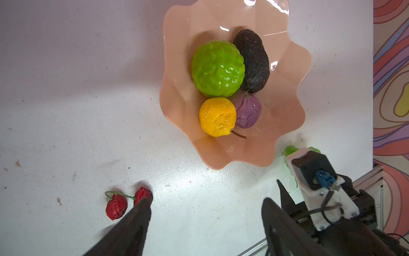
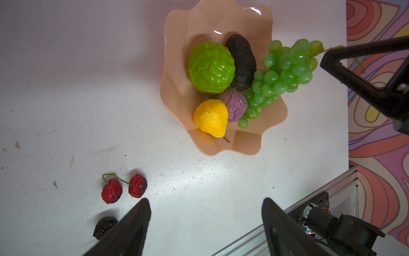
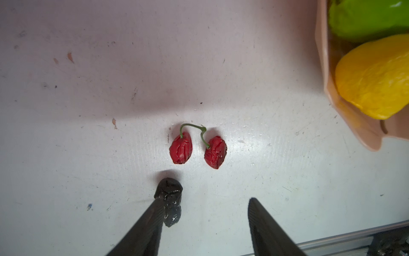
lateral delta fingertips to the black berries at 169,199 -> left by 0.038 m
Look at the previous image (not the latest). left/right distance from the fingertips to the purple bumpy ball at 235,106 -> right by 0.054 m
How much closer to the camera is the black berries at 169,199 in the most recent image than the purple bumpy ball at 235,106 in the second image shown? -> 0.081 m
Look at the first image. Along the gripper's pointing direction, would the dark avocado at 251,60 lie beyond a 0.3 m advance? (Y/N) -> N
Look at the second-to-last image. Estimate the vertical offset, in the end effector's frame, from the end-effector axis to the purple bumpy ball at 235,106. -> up by 0.008 m
